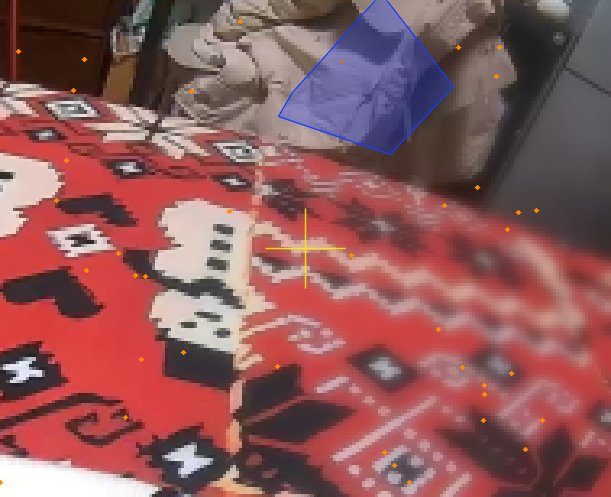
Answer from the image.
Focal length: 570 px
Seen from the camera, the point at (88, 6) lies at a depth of 138.6 centimetres.
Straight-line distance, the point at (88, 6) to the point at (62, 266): 141.9 centimetres.
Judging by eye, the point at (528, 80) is 137.2 centimetres from the camera.
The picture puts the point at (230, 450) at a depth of 18.7 centimetres.
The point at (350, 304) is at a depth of 29.1 centimetres.
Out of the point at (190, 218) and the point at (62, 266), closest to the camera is the point at (62, 266).
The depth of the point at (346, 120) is 83.5 centimetres.
